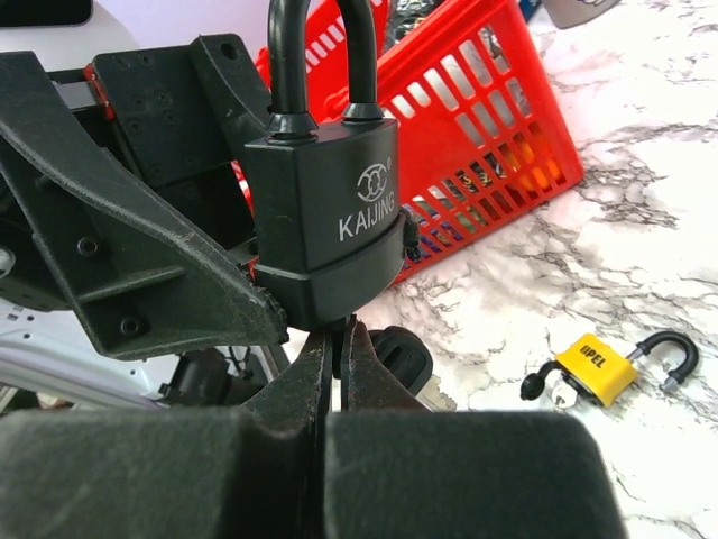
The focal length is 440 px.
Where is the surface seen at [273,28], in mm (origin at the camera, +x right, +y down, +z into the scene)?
(-19, -52, 93)

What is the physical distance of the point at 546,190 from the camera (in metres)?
0.440

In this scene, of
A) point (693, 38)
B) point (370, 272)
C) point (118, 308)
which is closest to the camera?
point (370, 272)

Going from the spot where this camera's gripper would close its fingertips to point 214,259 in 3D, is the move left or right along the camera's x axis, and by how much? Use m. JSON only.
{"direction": "left", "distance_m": 0.033}

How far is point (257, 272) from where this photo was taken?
0.383 feet

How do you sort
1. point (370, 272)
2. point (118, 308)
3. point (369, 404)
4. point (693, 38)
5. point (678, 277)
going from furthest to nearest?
point (693, 38)
point (678, 277)
point (118, 308)
point (370, 272)
point (369, 404)

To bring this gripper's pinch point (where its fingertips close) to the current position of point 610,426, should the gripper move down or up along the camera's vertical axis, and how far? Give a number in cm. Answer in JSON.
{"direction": "down", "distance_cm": 9.3}

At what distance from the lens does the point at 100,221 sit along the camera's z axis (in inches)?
5.59

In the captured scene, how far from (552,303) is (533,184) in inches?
4.67

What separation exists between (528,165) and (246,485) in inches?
16.66

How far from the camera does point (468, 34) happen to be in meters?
0.296

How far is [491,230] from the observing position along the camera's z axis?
0.491 metres

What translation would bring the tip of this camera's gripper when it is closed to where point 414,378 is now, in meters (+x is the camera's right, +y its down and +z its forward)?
(0.025, 0.018, 0.006)

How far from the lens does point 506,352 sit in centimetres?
40.8

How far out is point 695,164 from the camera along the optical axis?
372 mm

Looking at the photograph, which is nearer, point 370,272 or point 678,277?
point 370,272

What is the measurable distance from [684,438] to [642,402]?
33 mm

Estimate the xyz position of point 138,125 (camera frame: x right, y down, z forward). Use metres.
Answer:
(-0.085, -0.056, 0.167)

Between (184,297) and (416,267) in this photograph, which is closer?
(184,297)

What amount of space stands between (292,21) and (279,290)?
0.062m

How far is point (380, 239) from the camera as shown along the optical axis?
0.417 ft

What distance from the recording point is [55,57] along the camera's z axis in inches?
6.38

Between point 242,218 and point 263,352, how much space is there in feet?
1.688

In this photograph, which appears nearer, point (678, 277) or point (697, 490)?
point (697, 490)

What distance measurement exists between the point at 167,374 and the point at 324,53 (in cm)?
46.8

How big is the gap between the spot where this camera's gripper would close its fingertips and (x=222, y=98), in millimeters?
109

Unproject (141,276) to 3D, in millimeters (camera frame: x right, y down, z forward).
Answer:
(-69, 2, 138)
